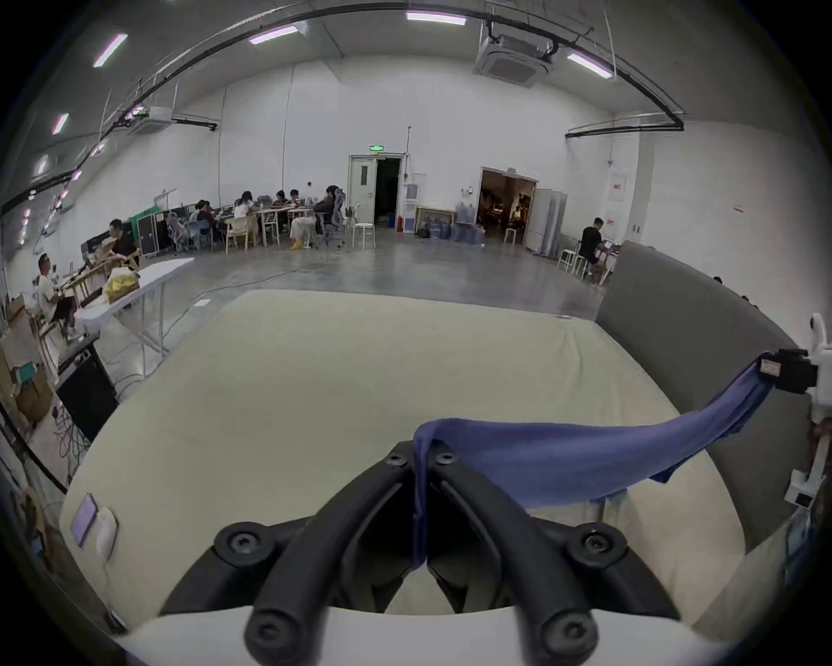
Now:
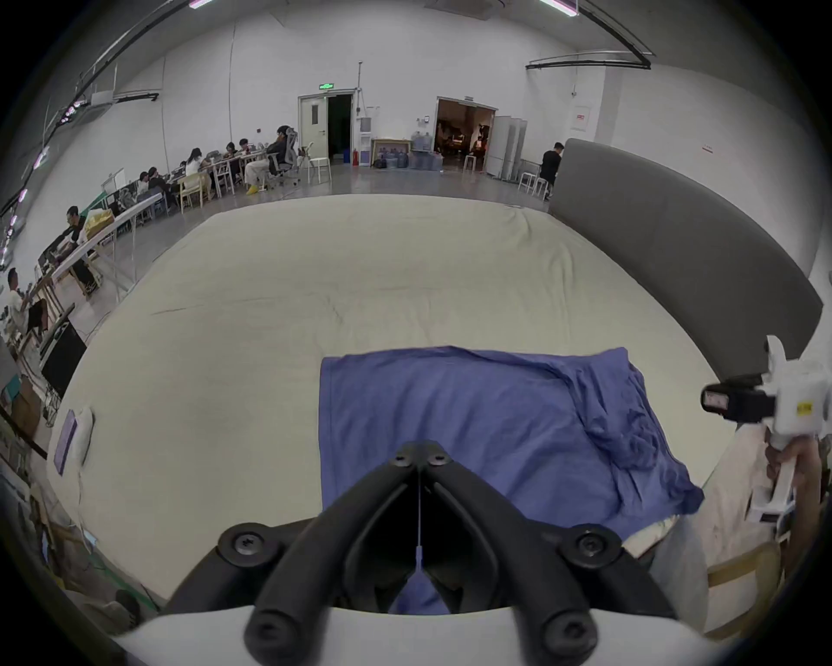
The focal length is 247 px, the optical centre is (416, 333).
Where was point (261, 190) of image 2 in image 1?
[306, 246]
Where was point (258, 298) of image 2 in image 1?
[288, 464]
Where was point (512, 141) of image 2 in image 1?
[553, 215]
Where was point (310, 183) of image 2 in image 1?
[354, 247]
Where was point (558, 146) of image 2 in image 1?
[598, 222]
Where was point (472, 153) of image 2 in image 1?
[512, 225]
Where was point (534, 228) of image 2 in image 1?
[585, 359]
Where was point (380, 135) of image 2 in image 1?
[425, 203]
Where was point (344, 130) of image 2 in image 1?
[391, 192]
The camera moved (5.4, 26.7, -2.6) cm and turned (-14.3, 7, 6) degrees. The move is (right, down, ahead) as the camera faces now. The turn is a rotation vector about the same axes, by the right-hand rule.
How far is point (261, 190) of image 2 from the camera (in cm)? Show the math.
Match in image 1: (306, 246)
Lens distortion: too large to triangulate
Depth by eye ≈ 336.2 cm
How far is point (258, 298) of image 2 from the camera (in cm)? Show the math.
Match in image 1: (288, 464)
Lens distortion: too large to triangulate
Depth by eye ≈ 46.5 cm
